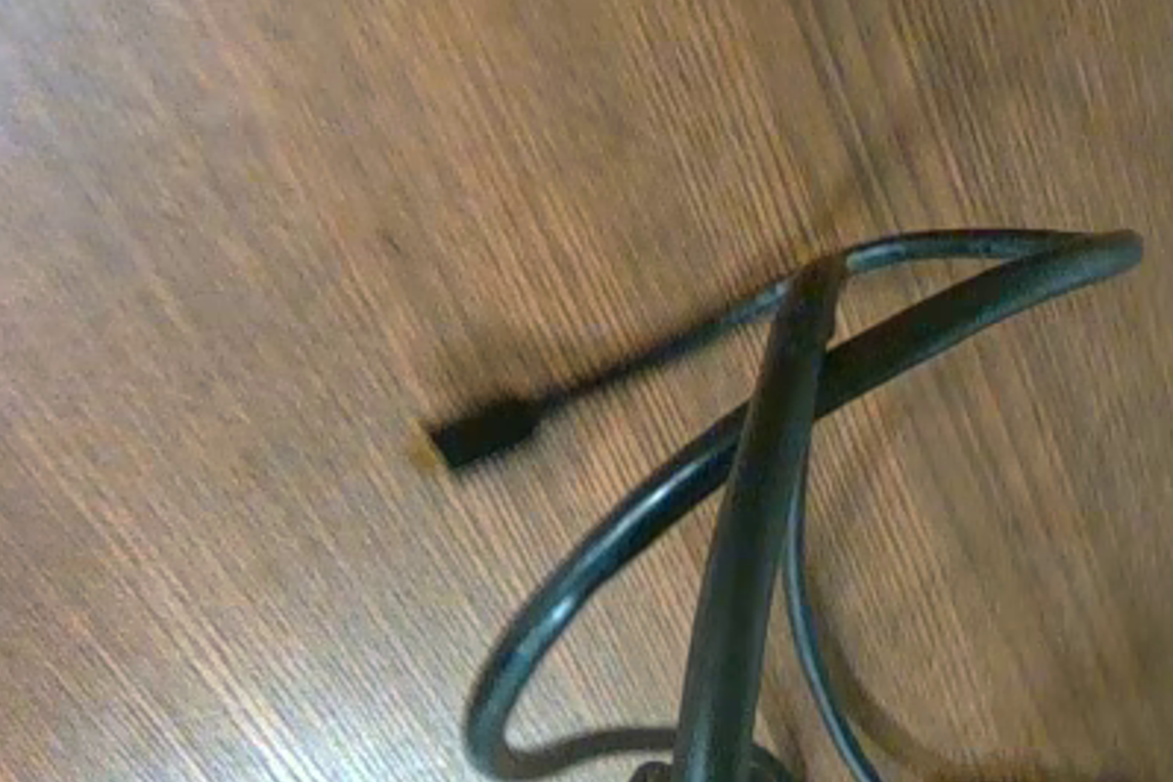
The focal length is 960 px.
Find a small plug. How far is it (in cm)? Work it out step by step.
Location: (492, 430)
Endpoints: (417, 460), (544, 406)
Apparent size = sqrt((544 - 417)**2 + (460 - 406)**2) = 138 px
True size ~ 3.1 cm
Distance from the camera = focal length * true size / apparent size = 960 * 3.1 / 138 = 21.6 cm
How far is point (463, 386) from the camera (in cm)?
21.1
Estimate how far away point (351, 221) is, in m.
0.198
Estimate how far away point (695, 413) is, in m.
0.222
